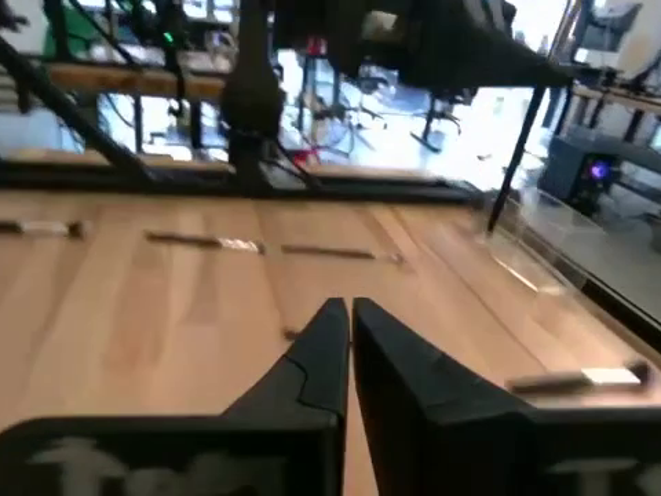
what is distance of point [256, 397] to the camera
6.2 cm.
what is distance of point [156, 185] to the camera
59.0 cm.
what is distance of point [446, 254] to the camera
55.6 cm.
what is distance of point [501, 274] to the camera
52.7 cm.
